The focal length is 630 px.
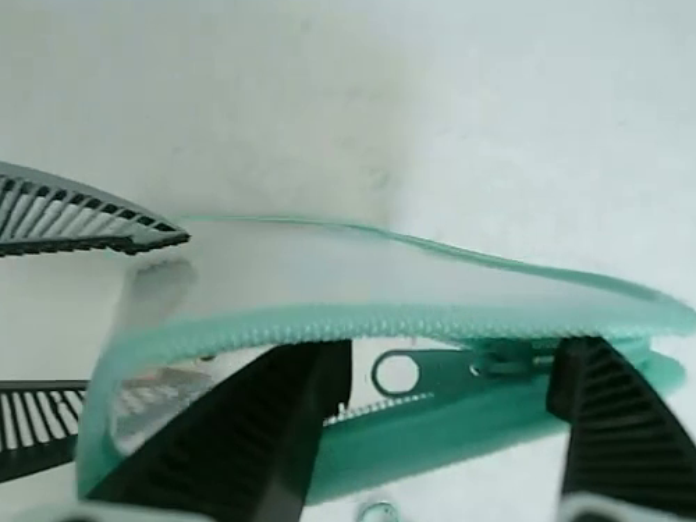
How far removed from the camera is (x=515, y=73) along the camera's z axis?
0.903 ft

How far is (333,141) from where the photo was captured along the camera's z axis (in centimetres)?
26.8

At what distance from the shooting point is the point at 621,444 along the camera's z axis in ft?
0.30

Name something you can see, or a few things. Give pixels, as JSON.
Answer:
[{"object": "pouch", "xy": [380, 272]}]

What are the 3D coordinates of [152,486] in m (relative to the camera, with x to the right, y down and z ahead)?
(-0.025, 0.029, 0.085)

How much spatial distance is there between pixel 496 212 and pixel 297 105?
9.8 centimetres

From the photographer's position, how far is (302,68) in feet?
0.87

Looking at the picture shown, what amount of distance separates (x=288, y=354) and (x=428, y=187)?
0.554ft

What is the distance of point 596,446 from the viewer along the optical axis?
0.09 meters

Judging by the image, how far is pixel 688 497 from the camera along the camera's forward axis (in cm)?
8.1

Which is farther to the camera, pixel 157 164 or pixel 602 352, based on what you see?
pixel 157 164

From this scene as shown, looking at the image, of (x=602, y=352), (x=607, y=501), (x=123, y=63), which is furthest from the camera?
(x=123, y=63)

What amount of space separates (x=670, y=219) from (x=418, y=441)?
0.21m

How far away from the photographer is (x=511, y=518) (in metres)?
0.28

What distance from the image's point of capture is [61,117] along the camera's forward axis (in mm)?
257

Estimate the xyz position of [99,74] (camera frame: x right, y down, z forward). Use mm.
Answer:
(-100, -76, 258)

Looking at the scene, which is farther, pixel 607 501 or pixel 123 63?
pixel 123 63

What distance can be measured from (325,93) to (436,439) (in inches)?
7.01
